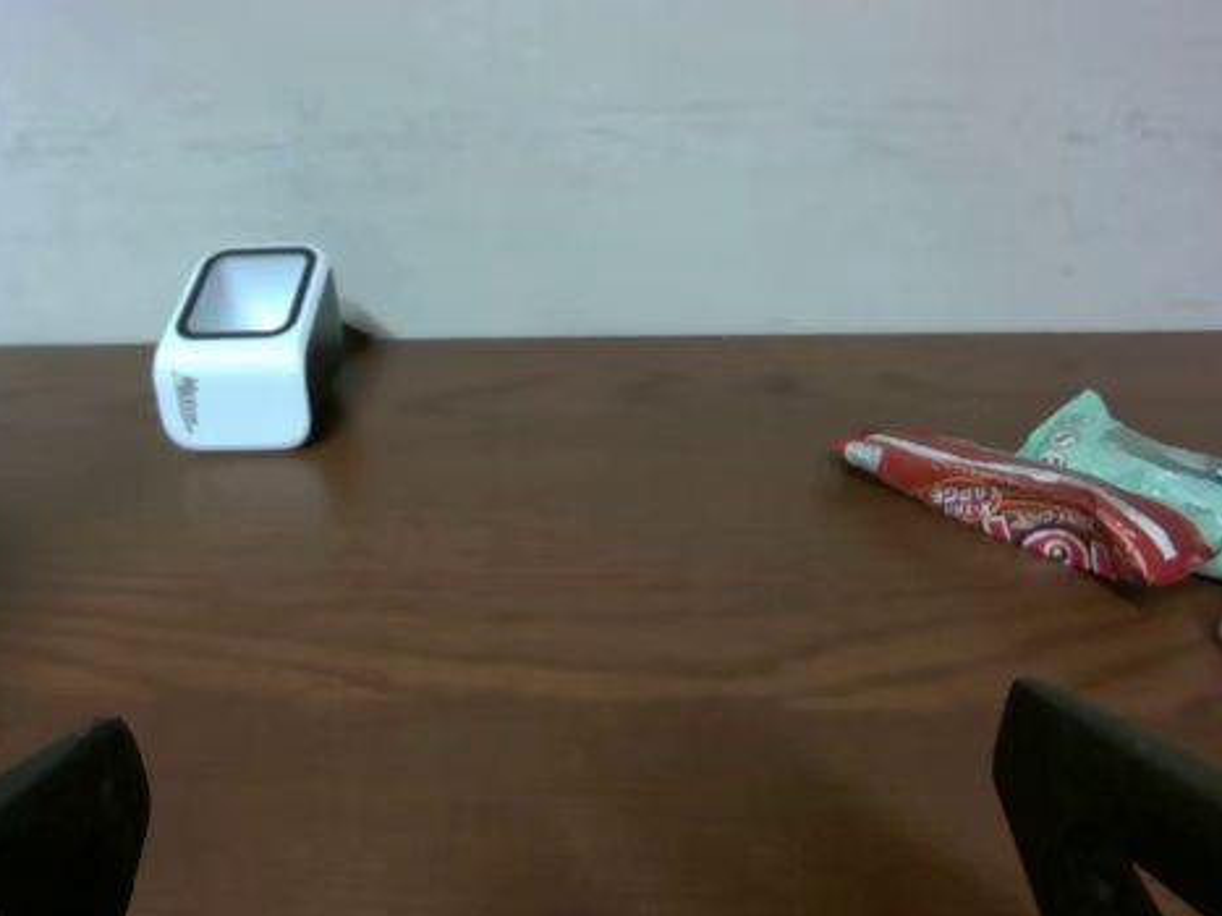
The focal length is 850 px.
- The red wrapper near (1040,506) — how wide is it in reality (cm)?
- 4 cm.
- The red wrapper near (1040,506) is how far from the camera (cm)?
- 37 cm.
